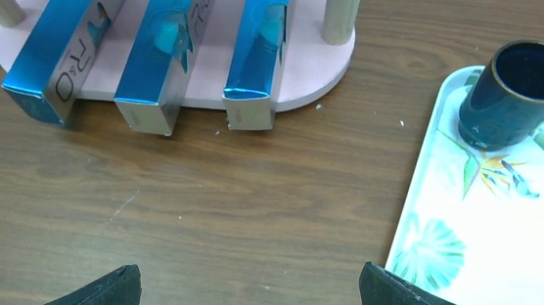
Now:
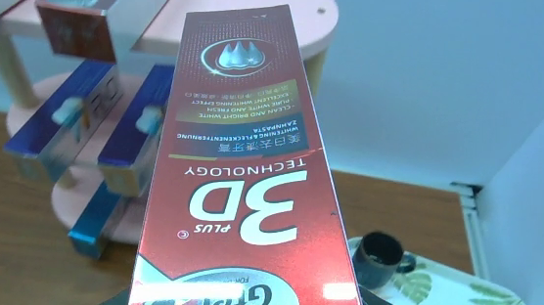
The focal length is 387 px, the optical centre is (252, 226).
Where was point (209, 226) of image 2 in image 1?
moved
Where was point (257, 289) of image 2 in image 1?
out of view
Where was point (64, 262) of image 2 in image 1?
[22, 136]
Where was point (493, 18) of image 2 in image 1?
out of view
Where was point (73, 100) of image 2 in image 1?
out of view
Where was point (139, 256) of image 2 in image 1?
moved
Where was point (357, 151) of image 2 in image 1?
out of view
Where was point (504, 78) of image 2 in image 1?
out of view
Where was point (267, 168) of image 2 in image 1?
out of view
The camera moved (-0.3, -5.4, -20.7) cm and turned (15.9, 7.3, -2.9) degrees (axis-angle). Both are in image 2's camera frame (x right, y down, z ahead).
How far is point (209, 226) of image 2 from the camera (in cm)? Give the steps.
Match in image 1: it moved, so can't triangulate
Depth ≈ 11.0 cm
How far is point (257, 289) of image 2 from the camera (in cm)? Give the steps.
Match in image 1: out of view, so can't triangulate
Depth ≈ 9.5 cm
